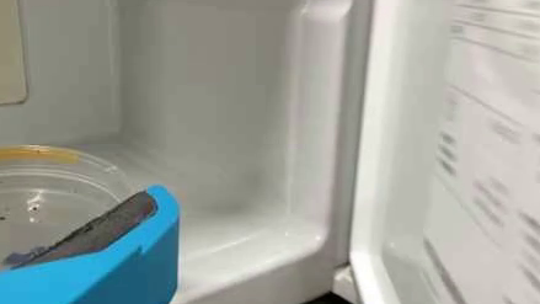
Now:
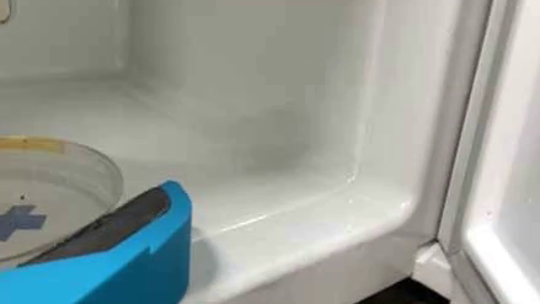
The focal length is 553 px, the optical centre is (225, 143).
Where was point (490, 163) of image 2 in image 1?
[373, 204]
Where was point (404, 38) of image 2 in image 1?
[313, 115]
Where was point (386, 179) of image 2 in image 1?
[309, 217]
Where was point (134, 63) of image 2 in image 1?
[128, 128]
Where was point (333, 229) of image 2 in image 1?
[264, 256]
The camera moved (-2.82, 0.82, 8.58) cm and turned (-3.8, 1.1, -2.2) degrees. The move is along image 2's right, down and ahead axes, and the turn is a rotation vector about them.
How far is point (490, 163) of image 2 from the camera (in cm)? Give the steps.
In image 1: (373, 204)
Lens distortion: small
Corrected for the turn = (373, 204) rotated by (3.8, -1.1, 2.2) degrees = (359, 172)
Disparity in x = 359 - 490 = -131 px
Pixels from centre = 359 - 225 = 134 px
Depth = (focal length * move right - pixels from centre * move ahead) / disparity = (553 * (-2.82) - 134 * 8.58) / (-131) = (-1559.46 - 1149.72) / (-131) = -2709.18 / (-131) = 20.7 cm
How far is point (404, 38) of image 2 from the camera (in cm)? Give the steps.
In image 1: (313, 115)
Lens distortion: small
Corrected for the turn = (313, 115) rotated by (3.8, -1.1, 2.2) degrees = (304, 81)
Disparity in x = 304 - 404 = -100 px
Pixels from centre = 304 - 225 = 79 px
Depth = (focal length * move right - pixels from centre * move ahead) / disparity = (553 * (-2.82) - 79 * 8.58) / (-100) = (-1559.46 - 677.82) / (-100) = -2237.28 / (-100) = 22.4 cm
